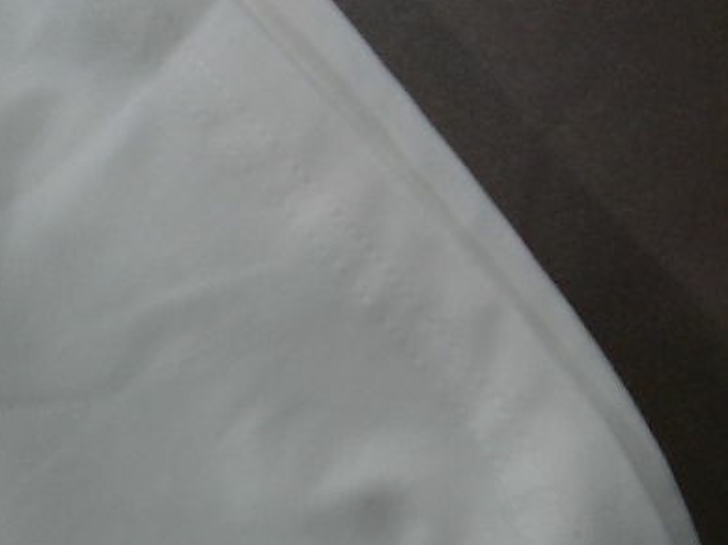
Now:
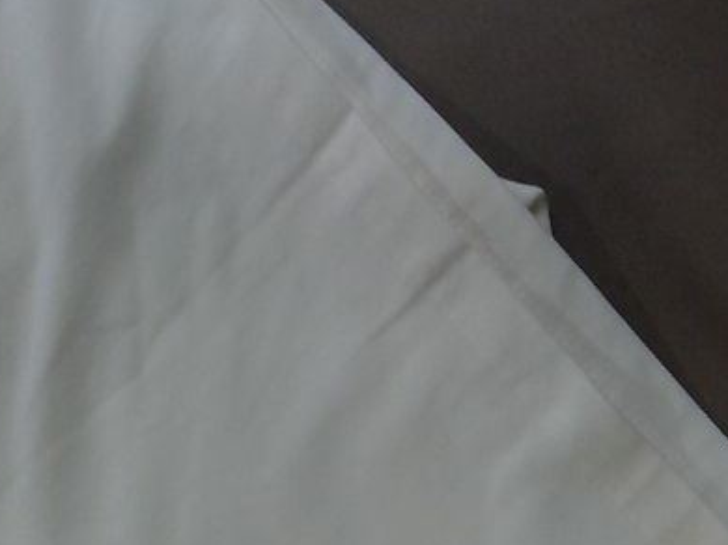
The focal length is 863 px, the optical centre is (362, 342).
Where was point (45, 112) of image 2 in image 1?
out of view
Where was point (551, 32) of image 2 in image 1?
out of view
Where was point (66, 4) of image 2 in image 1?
out of view
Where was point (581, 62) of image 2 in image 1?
out of view
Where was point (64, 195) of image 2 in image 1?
out of view
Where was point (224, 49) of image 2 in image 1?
out of view
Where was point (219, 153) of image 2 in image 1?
out of view
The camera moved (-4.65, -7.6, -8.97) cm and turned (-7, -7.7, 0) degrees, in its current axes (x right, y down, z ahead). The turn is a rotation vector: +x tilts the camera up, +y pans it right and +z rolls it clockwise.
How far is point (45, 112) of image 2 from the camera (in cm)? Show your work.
Match in image 1: out of view, so can't triangulate
Estimated depth ≈ 27.9 cm
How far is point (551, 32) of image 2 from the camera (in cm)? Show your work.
Match in image 1: out of view, so can't triangulate
Estimated depth ≈ 24.5 cm
